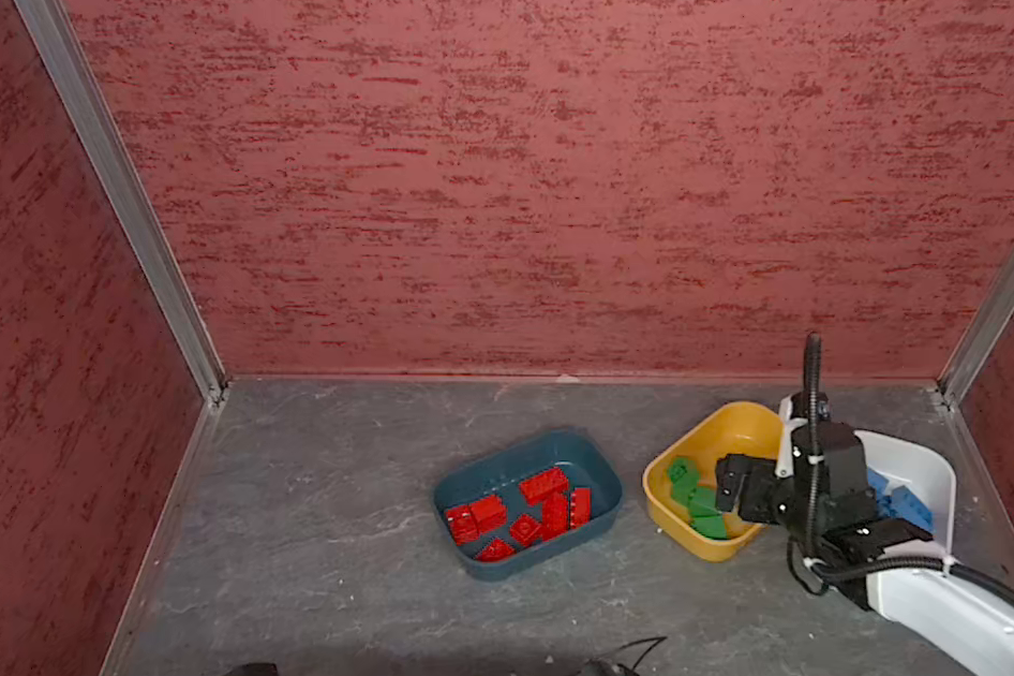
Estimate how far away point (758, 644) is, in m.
0.959
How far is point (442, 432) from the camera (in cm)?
118.2
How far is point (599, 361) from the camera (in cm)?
124.3
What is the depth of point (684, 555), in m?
1.033
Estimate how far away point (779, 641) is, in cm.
96.3
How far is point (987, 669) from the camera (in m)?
0.544
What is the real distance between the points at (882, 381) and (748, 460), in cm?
55.3
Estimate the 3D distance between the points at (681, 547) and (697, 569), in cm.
3.5
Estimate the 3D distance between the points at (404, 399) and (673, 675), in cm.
59.0
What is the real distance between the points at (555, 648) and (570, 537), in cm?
14.2
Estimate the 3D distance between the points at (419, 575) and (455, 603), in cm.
6.5
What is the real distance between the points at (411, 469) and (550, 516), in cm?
22.9
